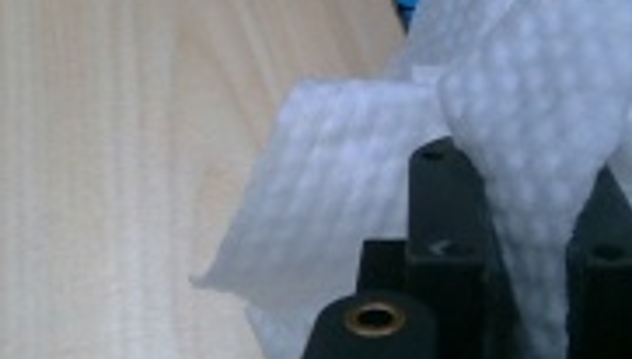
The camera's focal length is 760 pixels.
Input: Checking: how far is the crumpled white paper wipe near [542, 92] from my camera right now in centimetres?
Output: About 8.4 cm.
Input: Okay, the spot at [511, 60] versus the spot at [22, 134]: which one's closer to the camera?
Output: The spot at [511, 60].
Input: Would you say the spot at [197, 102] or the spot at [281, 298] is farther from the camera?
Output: The spot at [197, 102].
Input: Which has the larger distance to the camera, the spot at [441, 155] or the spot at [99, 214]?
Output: The spot at [99, 214].
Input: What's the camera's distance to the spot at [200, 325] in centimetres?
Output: About 14.1 cm.
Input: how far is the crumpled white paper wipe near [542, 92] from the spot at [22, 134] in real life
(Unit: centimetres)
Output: About 12.3 cm.
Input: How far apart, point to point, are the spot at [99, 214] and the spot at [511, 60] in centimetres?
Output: About 9.7 cm.
